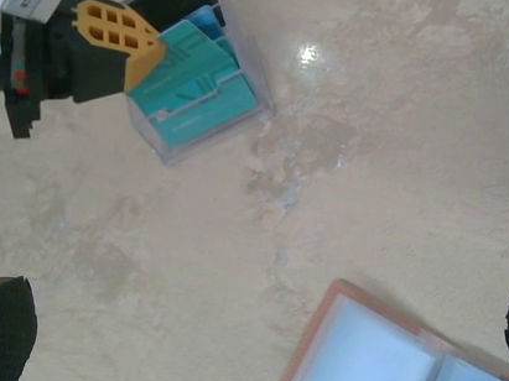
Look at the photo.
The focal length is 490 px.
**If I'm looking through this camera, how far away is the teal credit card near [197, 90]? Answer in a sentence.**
The teal credit card near [197, 90] lies at roughly 39.2 centimetres from the camera.

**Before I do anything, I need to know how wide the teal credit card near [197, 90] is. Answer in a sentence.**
A gripper closing on the teal credit card near [197, 90] needs an opening of about 9.2 centimetres.

